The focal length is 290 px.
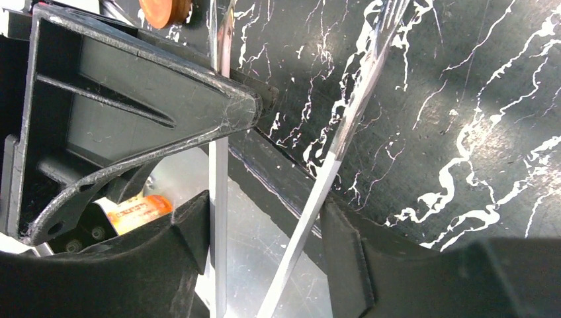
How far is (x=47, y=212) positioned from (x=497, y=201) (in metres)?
0.324

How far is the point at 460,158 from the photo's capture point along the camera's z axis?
10.50 inches

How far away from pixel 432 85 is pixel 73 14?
0.271 m

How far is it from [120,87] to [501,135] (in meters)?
0.282

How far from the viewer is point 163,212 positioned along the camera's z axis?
719 mm

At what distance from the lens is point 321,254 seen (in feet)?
1.393

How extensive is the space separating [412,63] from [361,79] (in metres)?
0.052

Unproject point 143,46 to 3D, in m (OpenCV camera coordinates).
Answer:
(-0.049, -0.041, 0.102)

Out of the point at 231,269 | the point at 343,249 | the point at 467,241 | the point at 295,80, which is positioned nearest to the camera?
the point at 343,249

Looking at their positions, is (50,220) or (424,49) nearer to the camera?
(50,220)

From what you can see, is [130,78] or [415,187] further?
[415,187]

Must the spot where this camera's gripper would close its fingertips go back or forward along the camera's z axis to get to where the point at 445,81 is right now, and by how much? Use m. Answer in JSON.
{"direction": "forward", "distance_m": 0.108}

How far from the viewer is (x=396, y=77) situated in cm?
28.3

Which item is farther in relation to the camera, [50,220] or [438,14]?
[438,14]

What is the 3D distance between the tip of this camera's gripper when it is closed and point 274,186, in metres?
0.304

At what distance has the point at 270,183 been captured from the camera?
45.6 centimetres

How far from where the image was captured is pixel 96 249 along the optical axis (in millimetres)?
73

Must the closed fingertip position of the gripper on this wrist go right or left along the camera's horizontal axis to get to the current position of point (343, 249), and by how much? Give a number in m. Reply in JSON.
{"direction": "right", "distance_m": 0.028}

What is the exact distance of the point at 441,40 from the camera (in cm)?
24.9

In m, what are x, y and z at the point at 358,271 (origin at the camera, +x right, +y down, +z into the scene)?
(0.020, 0.028, 0.074)

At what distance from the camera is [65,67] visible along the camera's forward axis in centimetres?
10.6

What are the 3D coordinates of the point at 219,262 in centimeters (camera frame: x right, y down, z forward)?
(-3.0, 4.8, 13.7)

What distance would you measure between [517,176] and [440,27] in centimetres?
14.4

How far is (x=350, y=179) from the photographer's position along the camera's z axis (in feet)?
1.162

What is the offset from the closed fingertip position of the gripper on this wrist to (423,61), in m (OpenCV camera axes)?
(0.139, -0.111, 0.114)

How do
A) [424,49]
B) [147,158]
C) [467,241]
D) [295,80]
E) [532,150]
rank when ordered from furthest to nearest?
[295,80], [467,241], [424,49], [532,150], [147,158]

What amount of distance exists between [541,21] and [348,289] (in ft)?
0.821
